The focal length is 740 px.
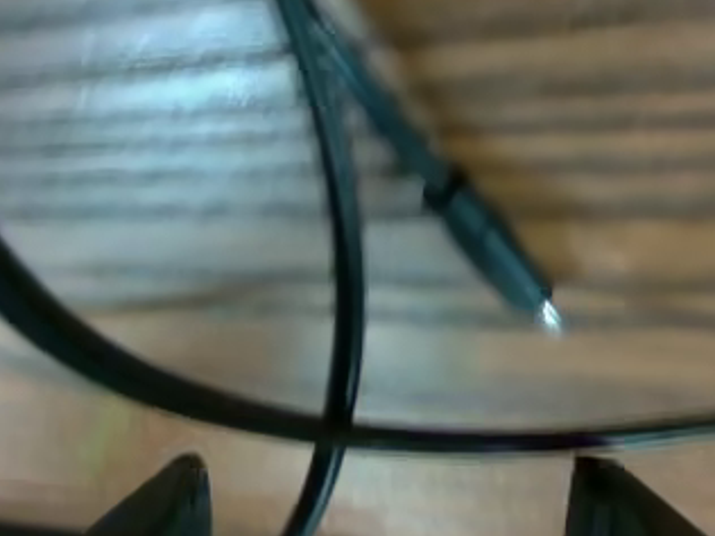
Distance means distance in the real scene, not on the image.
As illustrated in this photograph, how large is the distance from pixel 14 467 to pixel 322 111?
0.567 ft

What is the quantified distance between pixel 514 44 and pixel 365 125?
2.1 cm

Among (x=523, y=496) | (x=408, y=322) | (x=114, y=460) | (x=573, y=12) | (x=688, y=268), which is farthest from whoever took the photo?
(x=114, y=460)

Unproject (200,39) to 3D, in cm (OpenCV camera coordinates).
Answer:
(-1.8, -2.6, 8.3)

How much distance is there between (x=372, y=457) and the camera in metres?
0.155

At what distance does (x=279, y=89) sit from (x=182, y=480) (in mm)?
46

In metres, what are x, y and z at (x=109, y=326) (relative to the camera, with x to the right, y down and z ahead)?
(-0.045, 0.011, 0.139)

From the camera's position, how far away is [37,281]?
133 millimetres

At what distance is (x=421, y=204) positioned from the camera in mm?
95

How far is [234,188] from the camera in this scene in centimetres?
10.2

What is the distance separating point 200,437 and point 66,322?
4.3 cm

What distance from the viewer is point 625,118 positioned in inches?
3.05

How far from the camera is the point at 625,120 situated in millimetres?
78

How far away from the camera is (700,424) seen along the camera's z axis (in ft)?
0.389

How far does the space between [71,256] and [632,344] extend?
0.297ft

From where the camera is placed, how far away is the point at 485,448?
140 mm

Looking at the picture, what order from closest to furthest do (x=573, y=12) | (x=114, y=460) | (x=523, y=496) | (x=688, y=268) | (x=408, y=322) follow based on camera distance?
(x=573, y=12)
(x=688, y=268)
(x=408, y=322)
(x=523, y=496)
(x=114, y=460)

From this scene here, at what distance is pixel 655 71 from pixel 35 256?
102 millimetres

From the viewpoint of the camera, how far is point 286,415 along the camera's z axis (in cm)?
14.8

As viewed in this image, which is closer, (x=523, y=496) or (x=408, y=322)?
(x=408, y=322)

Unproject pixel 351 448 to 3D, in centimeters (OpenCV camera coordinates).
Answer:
(-0.1, 3.7, 15.2)

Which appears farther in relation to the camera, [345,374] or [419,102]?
[345,374]

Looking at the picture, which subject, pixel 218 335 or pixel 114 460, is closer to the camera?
pixel 218 335
